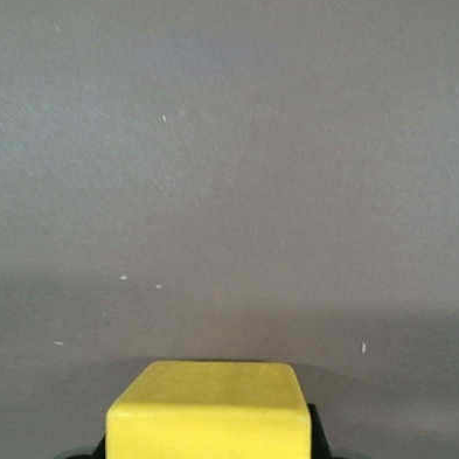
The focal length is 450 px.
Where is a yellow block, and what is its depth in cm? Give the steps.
Pixel: (208, 432)
Edge pixels: (108, 451), (310, 451)
Apparent span = 310 − 108 = 202 px
True span ≈ 4.8 cm
Depth = focal length × true span / apparent span = 450 × 4.8 / 202 = 10.7 cm
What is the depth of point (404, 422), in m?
0.165
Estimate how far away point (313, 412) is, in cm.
14.7
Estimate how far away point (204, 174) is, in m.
0.160
